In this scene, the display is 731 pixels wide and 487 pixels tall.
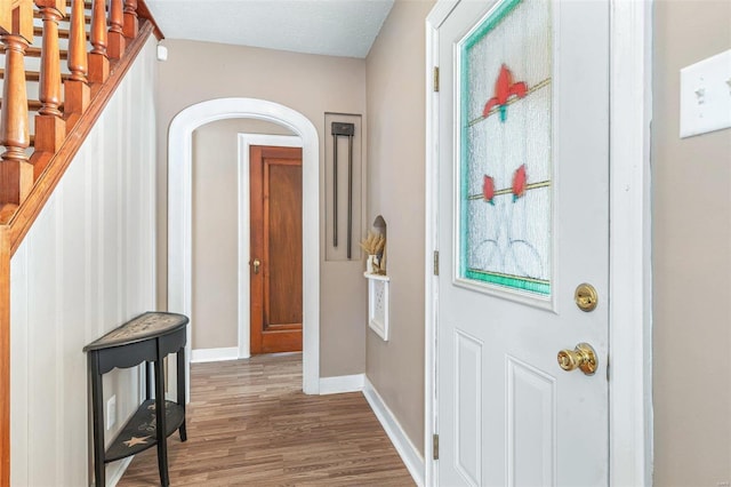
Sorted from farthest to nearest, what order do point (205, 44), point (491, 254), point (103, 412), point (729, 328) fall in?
point (205, 44) → point (103, 412) → point (491, 254) → point (729, 328)

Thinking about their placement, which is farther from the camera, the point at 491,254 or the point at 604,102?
the point at 491,254

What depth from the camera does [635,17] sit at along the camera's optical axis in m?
0.74

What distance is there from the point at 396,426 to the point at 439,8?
7.12 ft

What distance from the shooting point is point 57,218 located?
137 centimetres

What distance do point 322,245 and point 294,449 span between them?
4.55 feet

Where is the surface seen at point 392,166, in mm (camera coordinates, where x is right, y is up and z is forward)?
(167, 480, 2279)

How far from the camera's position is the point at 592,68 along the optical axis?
847 millimetres

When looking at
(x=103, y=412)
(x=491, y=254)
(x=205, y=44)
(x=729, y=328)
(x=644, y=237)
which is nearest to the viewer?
(x=729, y=328)

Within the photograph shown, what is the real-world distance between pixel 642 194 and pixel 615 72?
27cm

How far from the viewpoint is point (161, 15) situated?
2.33m

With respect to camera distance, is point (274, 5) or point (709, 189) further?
point (274, 5)

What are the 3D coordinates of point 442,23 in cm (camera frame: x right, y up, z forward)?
(34, 96, 159)

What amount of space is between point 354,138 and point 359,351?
1692mm

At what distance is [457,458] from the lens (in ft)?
4.91

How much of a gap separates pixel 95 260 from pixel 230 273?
6.74 ft

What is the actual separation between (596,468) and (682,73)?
2.79 feet

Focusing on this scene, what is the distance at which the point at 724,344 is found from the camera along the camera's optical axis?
0.62m

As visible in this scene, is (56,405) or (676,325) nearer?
(676,325)

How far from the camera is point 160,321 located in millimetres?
2064

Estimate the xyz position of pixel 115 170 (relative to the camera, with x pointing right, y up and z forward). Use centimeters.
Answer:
(-129, 38, 190)

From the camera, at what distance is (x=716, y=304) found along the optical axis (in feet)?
2.06

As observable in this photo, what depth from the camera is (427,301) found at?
172cm
